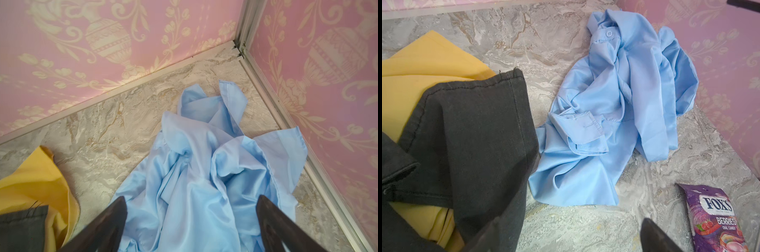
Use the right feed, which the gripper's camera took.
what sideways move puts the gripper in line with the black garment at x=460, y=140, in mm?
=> 111 mm to the left
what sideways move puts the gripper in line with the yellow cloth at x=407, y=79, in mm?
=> 182 mm to the left
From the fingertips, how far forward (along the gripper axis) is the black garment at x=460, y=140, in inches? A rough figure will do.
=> 4 in
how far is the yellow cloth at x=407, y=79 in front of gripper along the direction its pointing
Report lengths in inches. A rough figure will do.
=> 6 in
